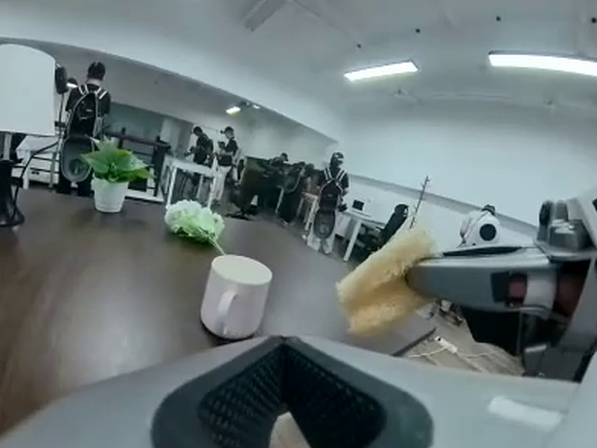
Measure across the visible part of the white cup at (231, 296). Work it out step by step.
True size ~ 7.5 cm
Edge pixels: (206, 290), (263, 305)
Size in the image = sqrt((263 - 206)**2 + (305 - 290)**2) = 59 px
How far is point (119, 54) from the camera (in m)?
2.408
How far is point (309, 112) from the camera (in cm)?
435.6
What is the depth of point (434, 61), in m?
2.581
